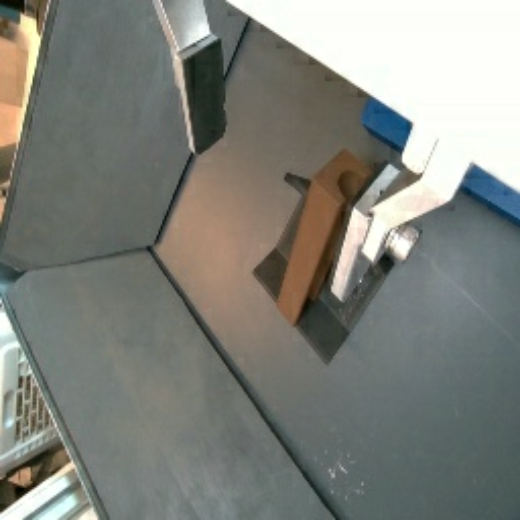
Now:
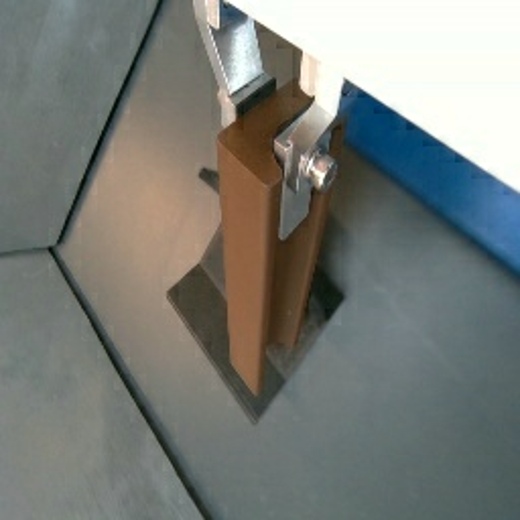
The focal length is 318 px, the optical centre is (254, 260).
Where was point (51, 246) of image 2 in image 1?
[149, 246]
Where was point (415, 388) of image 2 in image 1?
[454, 329]
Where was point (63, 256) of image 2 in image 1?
[159, 253]
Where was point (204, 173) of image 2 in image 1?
[287, 177]
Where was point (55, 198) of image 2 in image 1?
[155, 207]
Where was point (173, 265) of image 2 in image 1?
[253, 251]
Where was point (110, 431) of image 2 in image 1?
[207, 384]
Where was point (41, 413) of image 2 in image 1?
[155, 371]
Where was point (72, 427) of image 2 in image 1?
[178, 381]
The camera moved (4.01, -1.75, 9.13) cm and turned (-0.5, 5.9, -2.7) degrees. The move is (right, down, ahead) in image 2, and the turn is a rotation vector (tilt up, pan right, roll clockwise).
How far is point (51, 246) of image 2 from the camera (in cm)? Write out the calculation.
Match in image 1: (149, 246)
Lens distortion: small
With the camera's turn undone = (149, 246) rotated by (0.5, -5.9, 2.7) degrees = (112, 237)
Parallax in x = 112 − 51 = 61 px
Pixels from centre = 112 − 254 = -142 px
Depth = (focal length × move right − pixels from centre × move ahead) / parallax = (318 × 4.01 − (-142) × 9.13) / 61 = (1275.18 − (-1296.46)) / 61 = 2571.64 / 61 = 42.2 cm
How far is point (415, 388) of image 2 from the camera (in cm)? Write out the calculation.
Match in image 1: (454, 329)
Lens distortion: small, but non-square pixels can throw off triangulation
Depth by eye ≈ 24.6 cm
